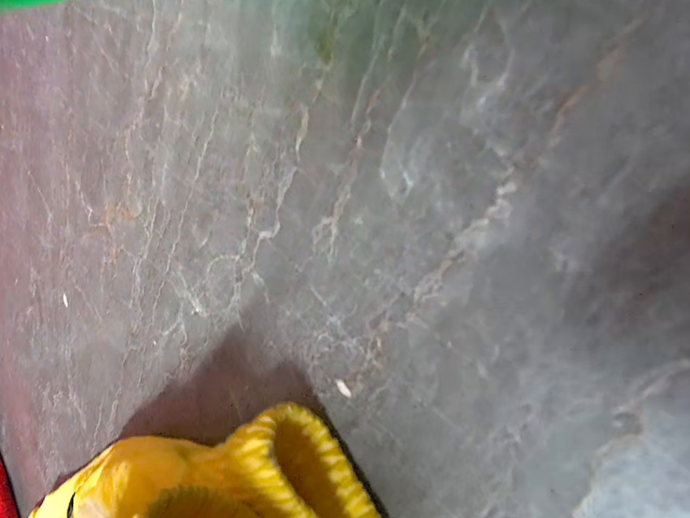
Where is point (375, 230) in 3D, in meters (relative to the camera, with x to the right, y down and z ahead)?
(0.007, -0.008, 0.157)

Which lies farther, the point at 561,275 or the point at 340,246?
the point at 340,246

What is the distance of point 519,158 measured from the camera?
0.129 m

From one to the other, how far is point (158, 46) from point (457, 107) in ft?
0.436

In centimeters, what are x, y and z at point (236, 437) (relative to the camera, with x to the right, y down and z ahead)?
(-3.7, 5.5, 17.8)

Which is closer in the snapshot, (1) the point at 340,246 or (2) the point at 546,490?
(2) the point at 546,490

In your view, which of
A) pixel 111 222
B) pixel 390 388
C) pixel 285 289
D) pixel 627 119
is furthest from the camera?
pixel 111 222

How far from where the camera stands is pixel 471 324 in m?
0.145

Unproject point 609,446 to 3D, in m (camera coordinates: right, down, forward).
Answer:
(0.055, 0.037, 0.130)

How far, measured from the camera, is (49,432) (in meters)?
0.400

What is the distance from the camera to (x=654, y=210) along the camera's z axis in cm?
11.5

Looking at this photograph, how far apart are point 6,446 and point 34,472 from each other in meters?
0.089

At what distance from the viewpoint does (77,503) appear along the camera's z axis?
186 millimetres

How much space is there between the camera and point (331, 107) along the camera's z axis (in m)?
0.159

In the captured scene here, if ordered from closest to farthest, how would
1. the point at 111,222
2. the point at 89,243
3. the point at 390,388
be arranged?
the point at 390,388 → the point at 111,222 → the point at 89,243

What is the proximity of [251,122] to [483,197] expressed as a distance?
84 millimetres

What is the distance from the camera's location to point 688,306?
0.378 ft

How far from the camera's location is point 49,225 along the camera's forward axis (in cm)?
32.2

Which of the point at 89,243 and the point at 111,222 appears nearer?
the point at 111,222

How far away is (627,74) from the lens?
11.3 cm

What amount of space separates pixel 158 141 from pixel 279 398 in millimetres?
111

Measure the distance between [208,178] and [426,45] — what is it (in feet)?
0.326
